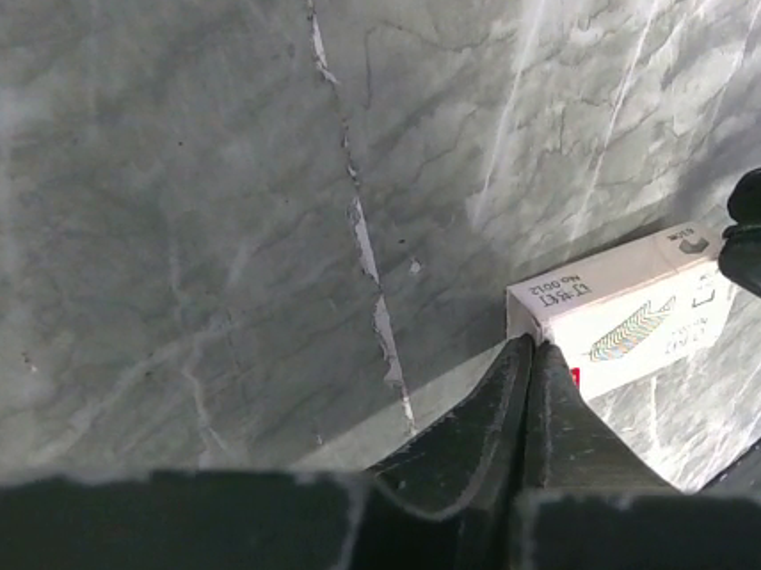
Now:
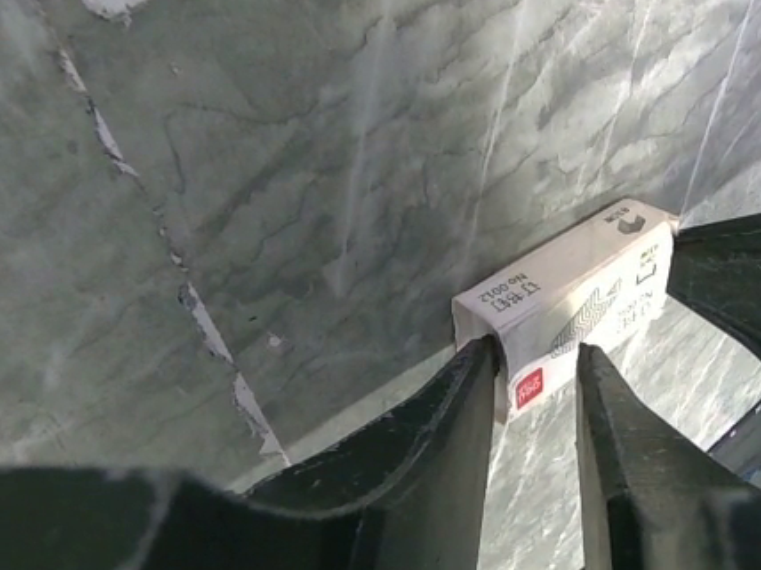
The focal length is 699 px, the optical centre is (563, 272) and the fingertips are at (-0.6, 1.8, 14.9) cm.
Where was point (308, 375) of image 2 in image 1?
[437, 307]
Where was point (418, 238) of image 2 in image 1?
[547, 183]
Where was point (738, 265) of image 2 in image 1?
out of view
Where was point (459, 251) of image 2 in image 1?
[579, 201]
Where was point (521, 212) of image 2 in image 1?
[635, 170]
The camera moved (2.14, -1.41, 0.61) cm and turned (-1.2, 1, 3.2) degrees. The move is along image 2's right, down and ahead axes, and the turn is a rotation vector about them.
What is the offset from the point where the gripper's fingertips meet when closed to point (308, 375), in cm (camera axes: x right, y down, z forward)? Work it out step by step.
Match in image 1: (437, 307)
Lens distortion: small
Corrected for the turn = (437, 307) rotated by (1.2, -1, -3.2) degrees = (426, 300)
Shift in x = 426 - 308 = 118 px
Pixels from centre = 426 - 563 = -137 px
Depth = (focal length · move right - pixels from centre · move ahead) / shift = (699 · 2.14 - (-137) · 0.61) / 118 = (1495.86 - (-83.57)) / 118 = 1579.43 / 118 = 13.4 cm
Right of the camera = (x - centre x) · depth / focal length = (308 - 563) · 13.4 / 699 = -4.9 cm
Down from the camera = (y - centre y) · depth / focal length = (375 - 272) · 13.4 / 699 = 2.0 cm
From the fingertips = (right, down, depth) - fingertips = (-4.9, 2.0, 13.4) - (-0.6, 1.8, 14.9) = (-4.3, 0.2, -1.5) cm
Between the fingers? maybe
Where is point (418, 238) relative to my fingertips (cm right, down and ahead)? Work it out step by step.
Match in image 1: (547, 183)
Lens distortion: small
Corrected for the turn = (547, 183) rotated by (1.2, -1, -3.2) degrees = (529, 169)
Shift in x = 529 - 418 = 111 px
Pixels from centre = 529 - 563 = -34 px
Depth = (focal length · move right - pixels from centre · move ahead) / shift = (699 · 2.14 - (-34) · 0.61) / 111 = (1495.86 - (-20.74)) / 111 = 1516.6 / 111 = 13.7 cm
Right of the camera = (x - centre x) · depth / focal length = (418 - 563) · 13.7 / 699 = -2.8 cm
Down from the camera = (y - centre y) · depth / focal length = (238 - 272) · 13.7 / 699 = -0.7 cm
From the fingertips = (right, down, depth) - fingertips = (-2.8, -0.7, 13.7) - (-0.6, 1.8, 14.9) = (-2.2, -2.5, -1.2) cm
Between the fingers? no
